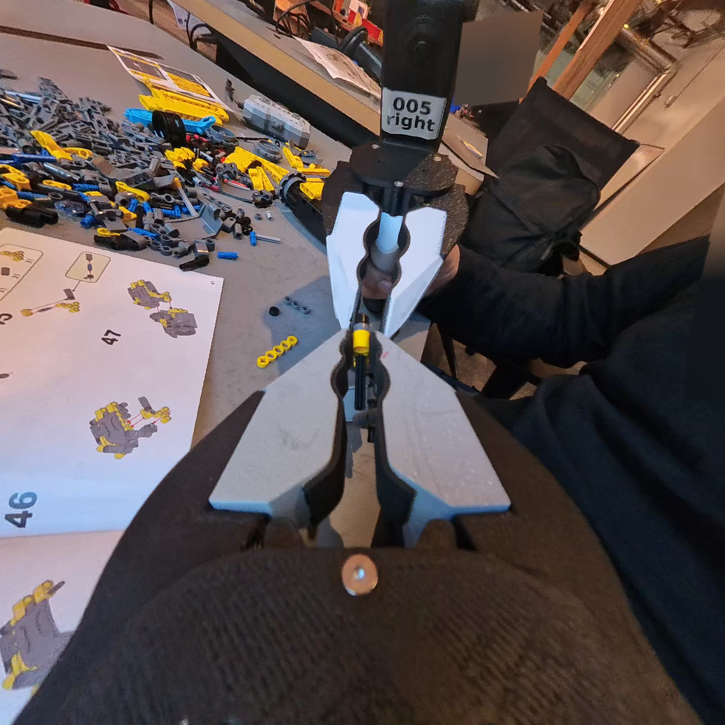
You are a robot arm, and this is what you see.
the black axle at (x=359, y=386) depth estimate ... 138 mm
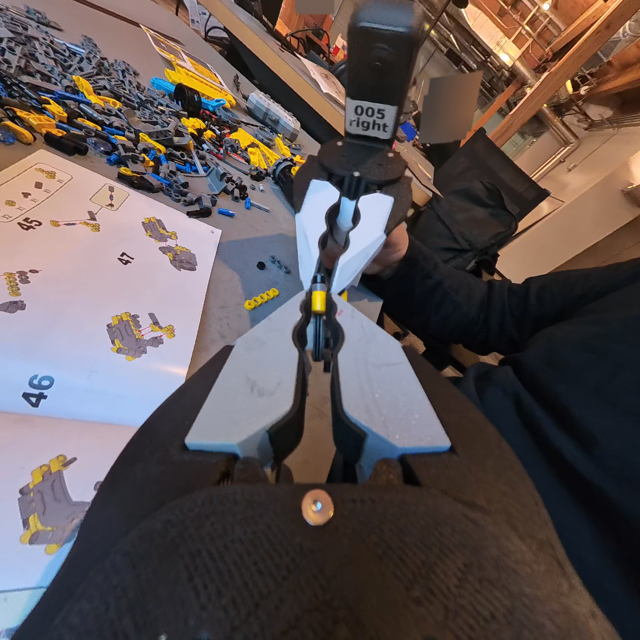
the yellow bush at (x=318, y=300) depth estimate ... 134 mm
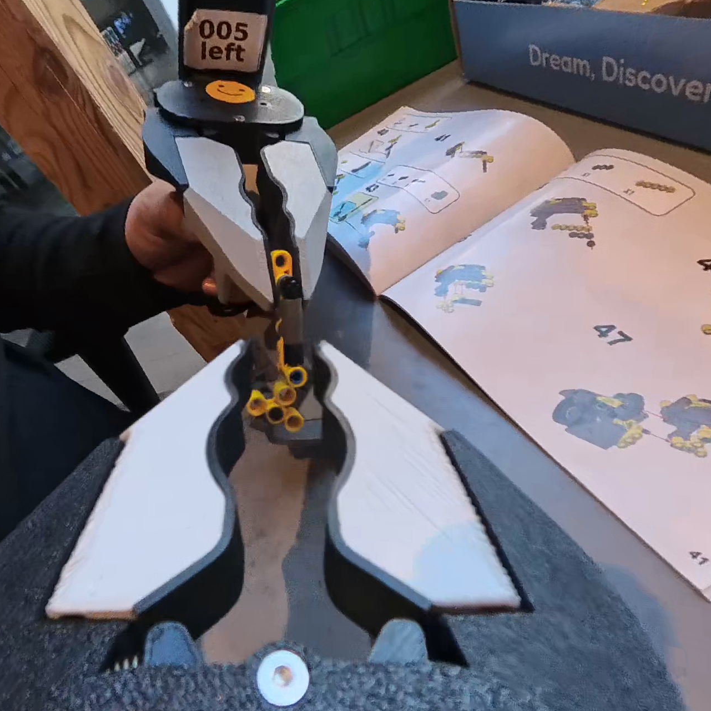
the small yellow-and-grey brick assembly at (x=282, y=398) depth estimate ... 160 mm
